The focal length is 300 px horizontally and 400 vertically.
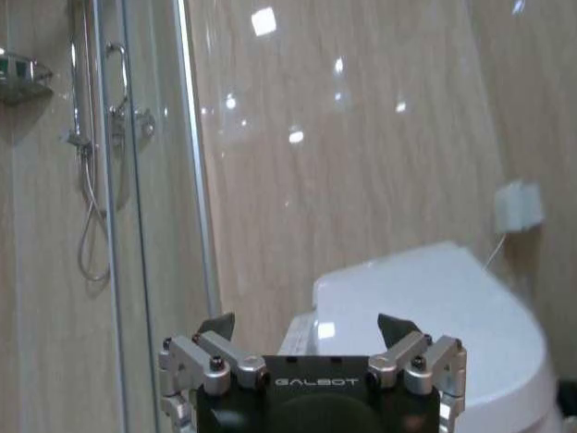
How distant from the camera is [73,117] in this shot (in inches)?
52.92

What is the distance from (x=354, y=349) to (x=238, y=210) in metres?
0.749

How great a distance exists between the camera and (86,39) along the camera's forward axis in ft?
4.466

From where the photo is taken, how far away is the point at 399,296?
63.6 centimetres

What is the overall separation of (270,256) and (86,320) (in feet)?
2.542

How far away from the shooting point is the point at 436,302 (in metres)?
0.573

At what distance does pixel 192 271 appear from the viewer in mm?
1176

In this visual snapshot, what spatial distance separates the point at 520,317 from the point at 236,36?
1208mm

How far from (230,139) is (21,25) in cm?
112.8

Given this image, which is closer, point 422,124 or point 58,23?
point 422,124

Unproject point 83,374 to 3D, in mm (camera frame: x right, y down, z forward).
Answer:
(-809, 467, 1175)

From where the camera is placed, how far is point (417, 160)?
1.110m

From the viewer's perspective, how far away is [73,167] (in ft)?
4.309

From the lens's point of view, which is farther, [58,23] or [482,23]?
[58,23]

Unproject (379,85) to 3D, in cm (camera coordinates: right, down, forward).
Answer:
(35.0, -37.8, 116.5)

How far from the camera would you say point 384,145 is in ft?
3.722

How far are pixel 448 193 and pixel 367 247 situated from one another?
0.323m

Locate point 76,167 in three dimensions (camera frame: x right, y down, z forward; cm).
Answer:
(-92.5, -15.8, 131.1)

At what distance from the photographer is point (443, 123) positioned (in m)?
1.114

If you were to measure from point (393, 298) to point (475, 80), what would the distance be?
84.2 cm
